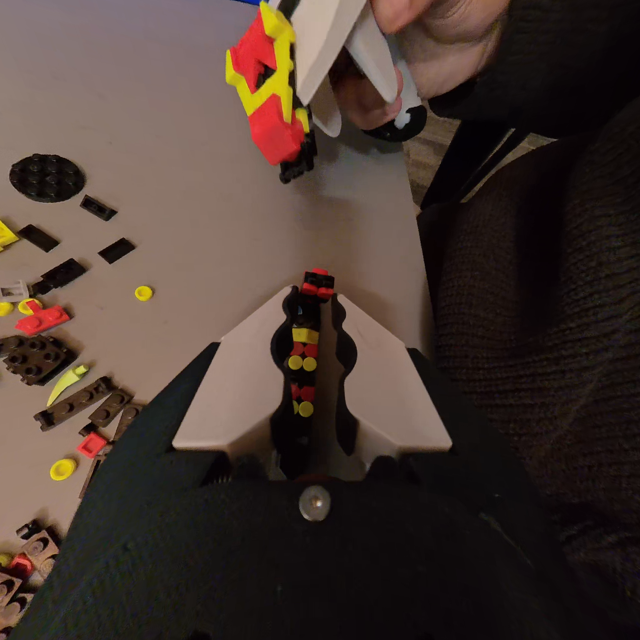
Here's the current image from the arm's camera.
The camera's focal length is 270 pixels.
Question: How far is the grey table at (207, 214) from me, looking through this camera? In mm, please.
Answer: 176 millimetres

Question: Estimate the real-world distance between the black round plate at (46, 177) and the grey table at (207, 214). In mm, please.
Answer: 85 millimetres

Question: How far away from the viewer does the long black lego strip at (304, 360) sit? In mm, please.
Answer: 151 millimetres

Question: Distance from camera: which is greater, the black round plate at (46, 177) or pixel (219, 80)?
Answer: Pixel (219, 80)

Question: How far does the long black lego strip at (304, 360) sit from pixel (219, 80)? In mm, please.
Answer: 241 millimetres

